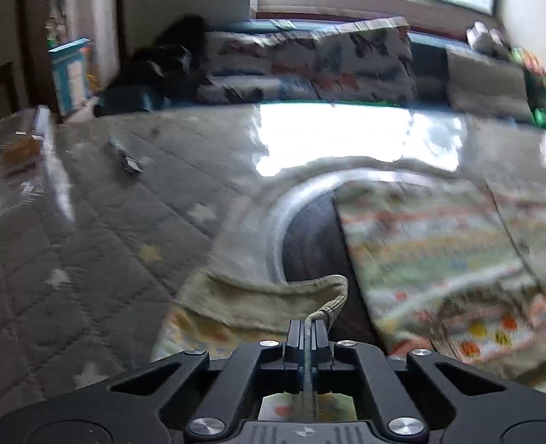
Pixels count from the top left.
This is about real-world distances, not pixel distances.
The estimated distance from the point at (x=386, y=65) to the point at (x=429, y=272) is 176.9 cm.
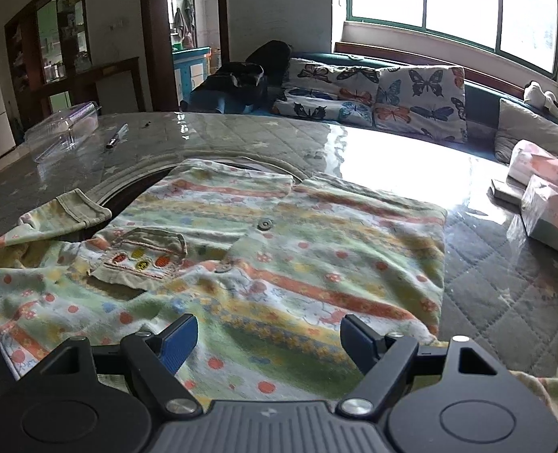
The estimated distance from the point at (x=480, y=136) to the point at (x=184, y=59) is 301.8 cm.
